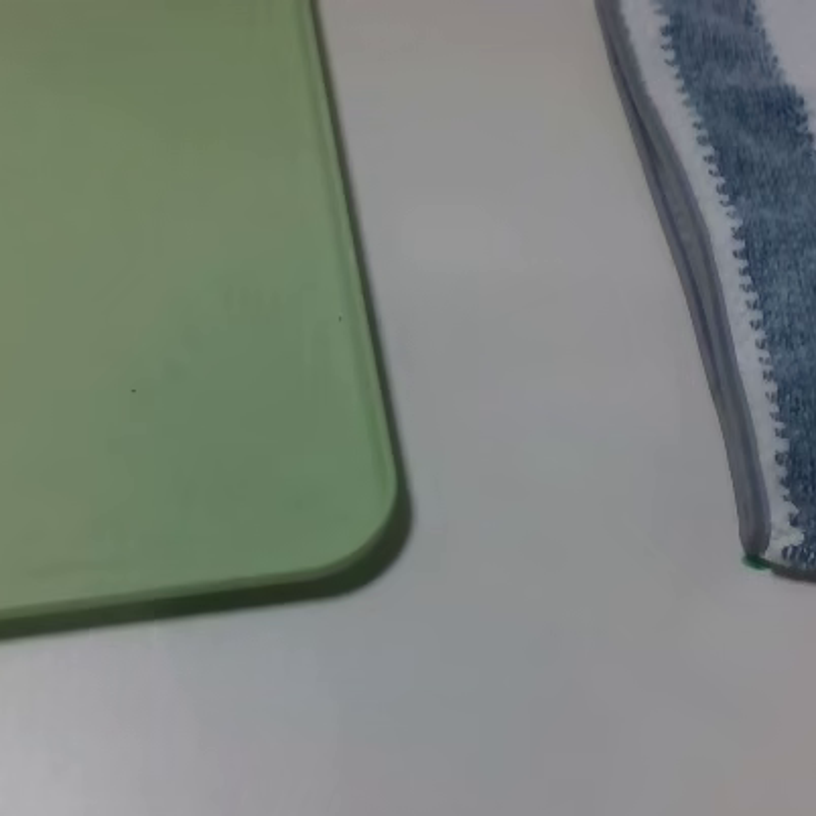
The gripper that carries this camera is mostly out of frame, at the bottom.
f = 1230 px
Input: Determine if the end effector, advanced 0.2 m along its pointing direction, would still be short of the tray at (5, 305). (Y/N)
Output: Y
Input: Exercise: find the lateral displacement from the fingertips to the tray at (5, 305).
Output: Maybe 13.0 cm left.
